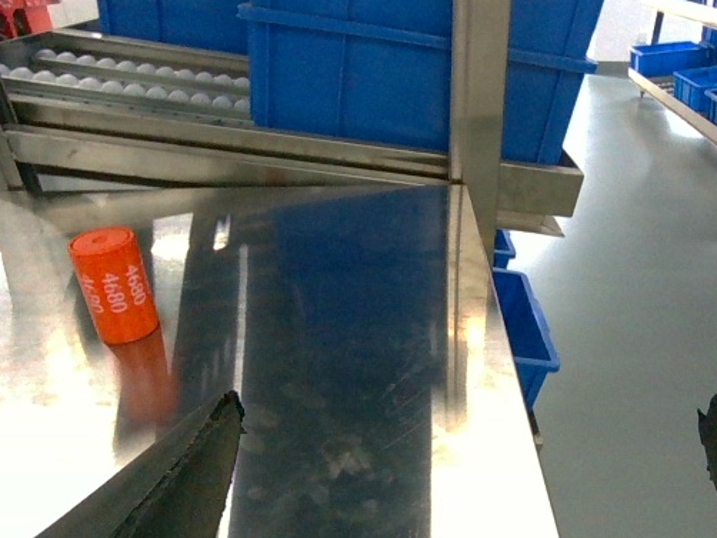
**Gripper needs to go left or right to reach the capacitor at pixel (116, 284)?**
My answer: left.

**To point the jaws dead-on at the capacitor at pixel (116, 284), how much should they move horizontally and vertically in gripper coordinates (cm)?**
Move the gripper 24.6 centimetres left and 15.3 centimetres down.

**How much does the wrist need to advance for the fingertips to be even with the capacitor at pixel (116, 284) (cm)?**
Looks like 29.4 centimetres.

